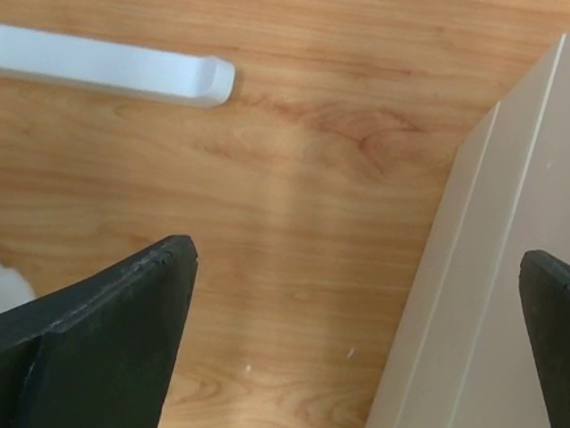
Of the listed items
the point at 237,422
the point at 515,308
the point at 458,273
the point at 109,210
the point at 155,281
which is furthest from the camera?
the point at 109,210

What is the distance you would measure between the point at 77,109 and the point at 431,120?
24.2 centimetres

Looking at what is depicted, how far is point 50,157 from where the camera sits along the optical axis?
15.38 inches

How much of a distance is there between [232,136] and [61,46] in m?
0.123

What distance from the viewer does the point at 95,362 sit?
0.328ft

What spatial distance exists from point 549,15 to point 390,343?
0.277 metres

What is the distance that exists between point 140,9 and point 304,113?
0.455ft

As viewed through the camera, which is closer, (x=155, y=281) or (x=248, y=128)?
(x=155, y=281)

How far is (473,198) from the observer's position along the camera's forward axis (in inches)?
11.57

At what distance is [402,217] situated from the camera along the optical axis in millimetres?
382

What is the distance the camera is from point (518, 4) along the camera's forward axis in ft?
1.352

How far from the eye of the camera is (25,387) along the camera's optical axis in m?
0.081

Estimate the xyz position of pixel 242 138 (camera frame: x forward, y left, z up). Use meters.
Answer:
(0.393, 0.027, 0.051)

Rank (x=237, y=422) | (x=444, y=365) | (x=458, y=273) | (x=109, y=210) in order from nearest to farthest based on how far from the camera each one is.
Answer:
(x=444, y=365)
(x=458, y=273)
(x=237, y=422)
(x=109, y=210)

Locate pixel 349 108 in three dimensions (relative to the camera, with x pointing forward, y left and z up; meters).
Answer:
(0.396, -0.046, 0.074)

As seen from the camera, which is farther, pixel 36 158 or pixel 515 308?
pixel 36 158

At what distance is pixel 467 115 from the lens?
39.6cm

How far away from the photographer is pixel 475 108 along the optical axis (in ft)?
1.300

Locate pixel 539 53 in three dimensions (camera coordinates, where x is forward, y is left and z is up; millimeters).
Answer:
(405, -193, 122)

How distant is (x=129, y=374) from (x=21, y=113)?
0.330 meters

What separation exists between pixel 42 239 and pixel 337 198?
0.189 meters

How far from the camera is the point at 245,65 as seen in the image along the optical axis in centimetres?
40.3

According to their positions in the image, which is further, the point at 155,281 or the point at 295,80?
the point at 295,80
